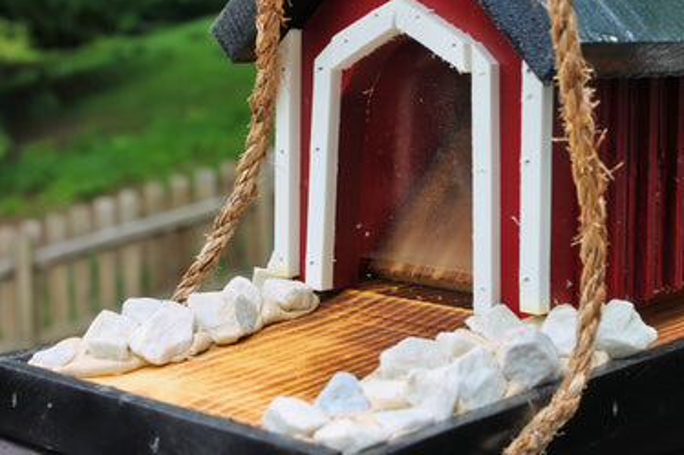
3D dist the white stone at pixel (224, 315) to the pile of white stone at pixel (176, 326):
0.9 inches
depth to the pile of white stone at pixel (176, 326):
22.1 inches
nearer item, the spot at (375, 232) vs the spot at (500, 145):
The spot at (500, 145)
